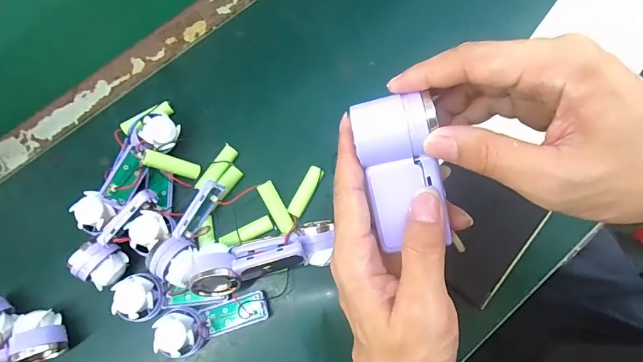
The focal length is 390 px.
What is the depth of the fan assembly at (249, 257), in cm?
32.1
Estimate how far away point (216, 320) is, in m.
0.310
